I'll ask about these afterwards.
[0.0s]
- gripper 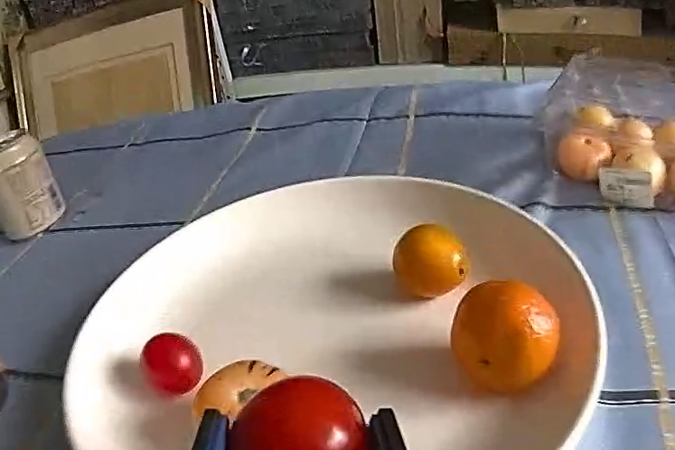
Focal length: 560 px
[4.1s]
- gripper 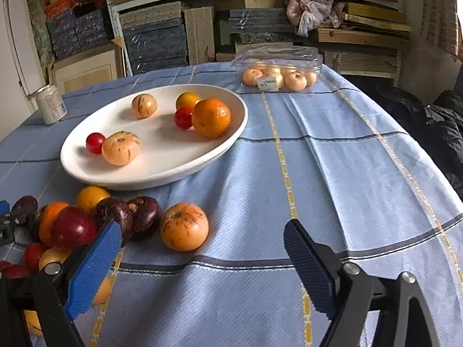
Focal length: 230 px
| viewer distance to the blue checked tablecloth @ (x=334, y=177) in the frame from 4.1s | 0.21 meters |
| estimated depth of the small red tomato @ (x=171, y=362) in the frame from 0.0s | 0.26 meters |
